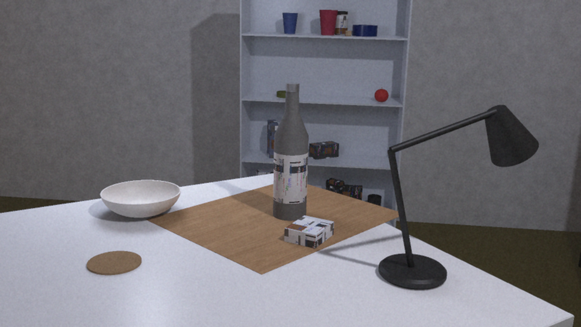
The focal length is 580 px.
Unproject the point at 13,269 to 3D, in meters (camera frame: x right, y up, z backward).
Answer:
(-0.492, -0.188, -1.036)

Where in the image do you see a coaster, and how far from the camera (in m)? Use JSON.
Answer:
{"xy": [114, 263], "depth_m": 1.062}

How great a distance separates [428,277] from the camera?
1.004 metres

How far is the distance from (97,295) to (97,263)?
11.6 cm

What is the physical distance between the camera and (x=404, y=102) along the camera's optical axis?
8.564ft

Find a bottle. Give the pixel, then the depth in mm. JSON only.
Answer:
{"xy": [290, 160], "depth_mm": 1261}

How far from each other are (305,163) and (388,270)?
0.347 meters

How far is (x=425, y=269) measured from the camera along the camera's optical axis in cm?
103.3

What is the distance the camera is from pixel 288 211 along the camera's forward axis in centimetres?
129.2

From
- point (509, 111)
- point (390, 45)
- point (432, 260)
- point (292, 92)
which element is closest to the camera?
point (509, 111)

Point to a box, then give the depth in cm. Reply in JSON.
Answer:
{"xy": [308, 231], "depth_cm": 115.8}

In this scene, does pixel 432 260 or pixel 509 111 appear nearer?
pixel 509 111

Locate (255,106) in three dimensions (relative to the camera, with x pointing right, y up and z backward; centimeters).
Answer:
(-17.4, 28.7, -291.8)

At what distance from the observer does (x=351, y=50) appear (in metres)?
2.792

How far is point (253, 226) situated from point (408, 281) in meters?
0.394

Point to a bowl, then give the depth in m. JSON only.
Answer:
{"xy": [141, 196], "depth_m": 1.389}

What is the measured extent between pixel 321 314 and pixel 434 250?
0.350 m

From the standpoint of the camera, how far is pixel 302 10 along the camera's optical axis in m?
2.771

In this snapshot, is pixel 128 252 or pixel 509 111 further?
pixel 128 252

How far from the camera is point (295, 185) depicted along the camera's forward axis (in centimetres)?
127.8

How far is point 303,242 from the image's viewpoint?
116.2 centimetres
